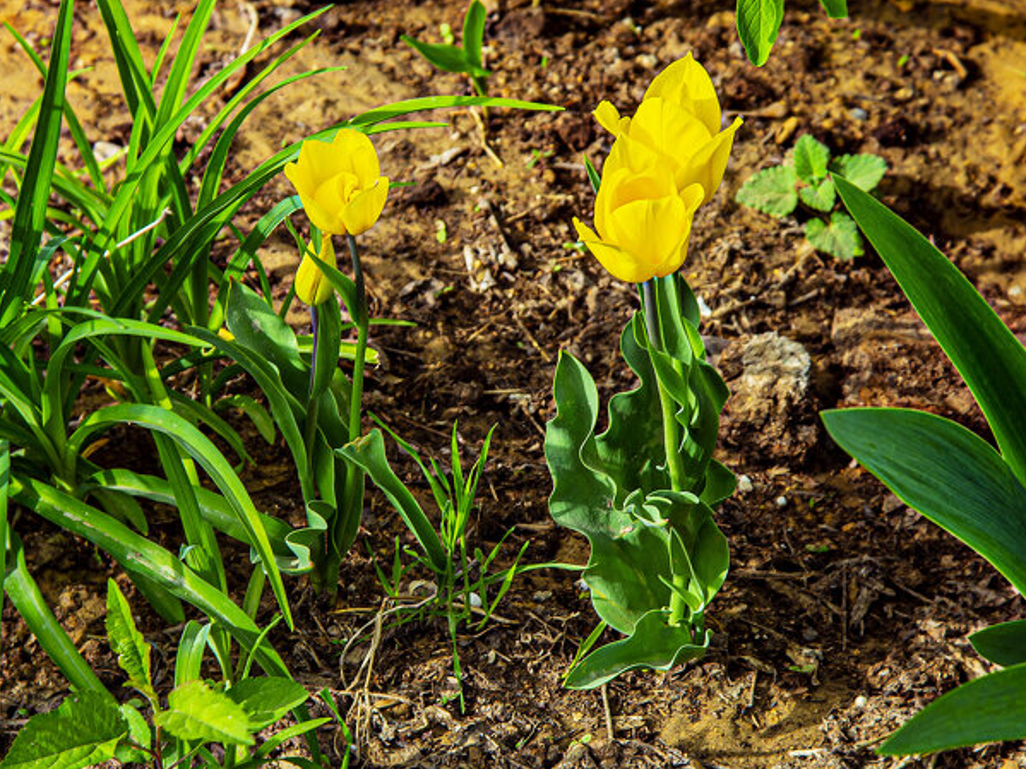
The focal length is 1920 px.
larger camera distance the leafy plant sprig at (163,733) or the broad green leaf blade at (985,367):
leafy plant sprig
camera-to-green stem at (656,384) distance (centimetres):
74.6
